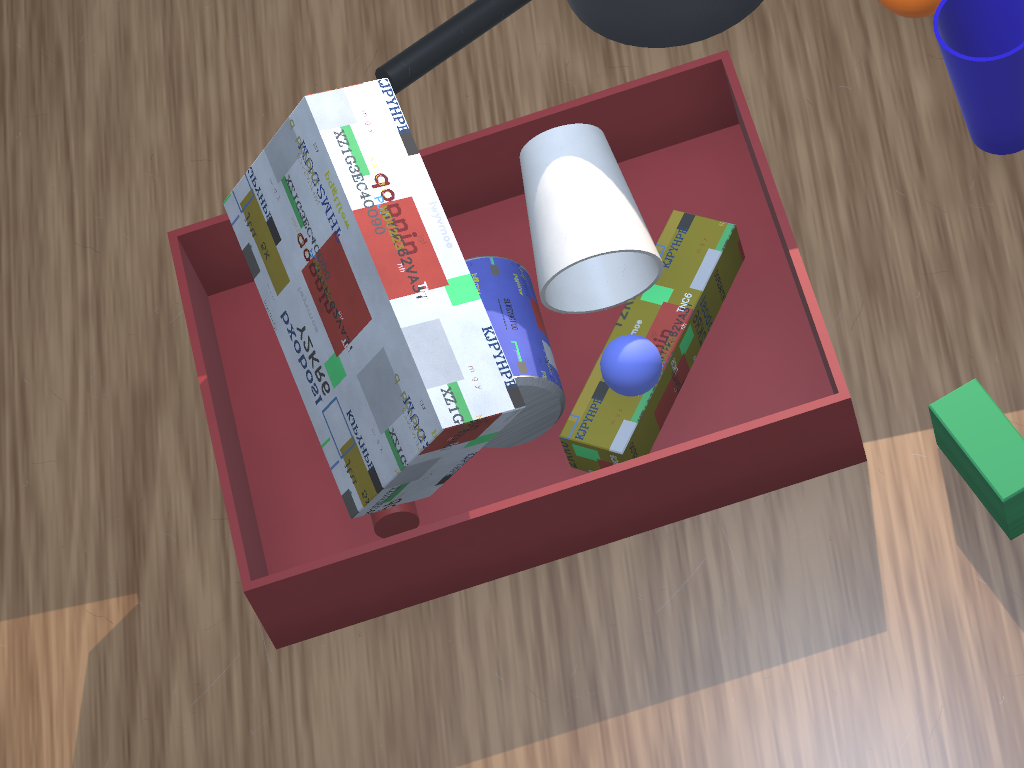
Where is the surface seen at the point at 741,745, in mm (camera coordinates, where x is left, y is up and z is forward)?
(-141, -222, 2109)

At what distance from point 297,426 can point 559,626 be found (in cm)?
25.1

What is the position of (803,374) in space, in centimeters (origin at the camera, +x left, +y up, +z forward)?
(-19.1, 0.6, 224.6)

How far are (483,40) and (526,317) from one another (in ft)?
1.00

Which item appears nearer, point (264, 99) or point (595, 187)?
point (595, 187)

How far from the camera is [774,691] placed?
6.970ft

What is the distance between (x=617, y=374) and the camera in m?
2.19

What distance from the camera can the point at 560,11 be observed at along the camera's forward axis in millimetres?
2468

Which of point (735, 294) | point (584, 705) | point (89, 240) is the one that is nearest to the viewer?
point (584, 705)

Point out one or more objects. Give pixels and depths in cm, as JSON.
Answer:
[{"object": "cup", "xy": [584, 223], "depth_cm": 220.3}]

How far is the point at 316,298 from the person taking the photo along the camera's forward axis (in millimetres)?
2161

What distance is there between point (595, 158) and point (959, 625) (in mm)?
386

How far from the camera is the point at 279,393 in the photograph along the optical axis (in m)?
2.33

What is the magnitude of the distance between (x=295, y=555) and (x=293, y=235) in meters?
0.22

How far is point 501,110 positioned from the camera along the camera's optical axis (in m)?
2.43

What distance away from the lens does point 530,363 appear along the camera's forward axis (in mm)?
2217

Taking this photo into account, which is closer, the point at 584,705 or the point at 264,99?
the point at 584,705

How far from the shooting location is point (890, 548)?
2.16m
